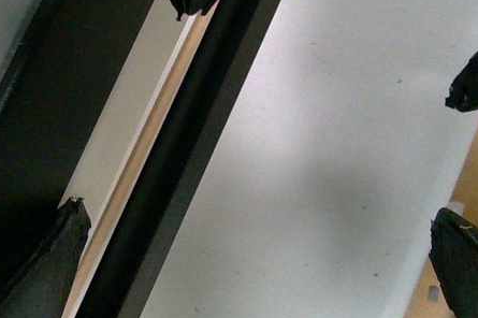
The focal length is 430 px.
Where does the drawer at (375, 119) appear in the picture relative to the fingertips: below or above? above
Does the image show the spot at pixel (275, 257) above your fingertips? no
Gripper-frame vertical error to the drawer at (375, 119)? down by 43 mm
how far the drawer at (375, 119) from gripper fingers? 140 mm
